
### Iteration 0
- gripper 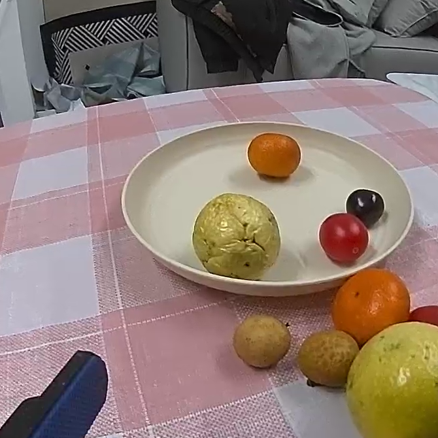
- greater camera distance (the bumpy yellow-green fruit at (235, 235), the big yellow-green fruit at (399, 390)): the bumpy yellow-green fruit
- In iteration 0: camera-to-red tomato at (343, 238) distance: 227 millimetres

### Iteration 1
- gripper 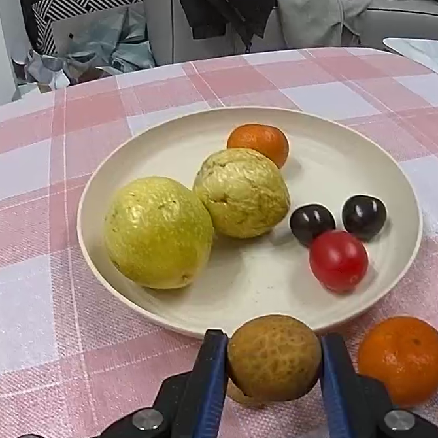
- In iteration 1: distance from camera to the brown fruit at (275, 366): 108 millimetres
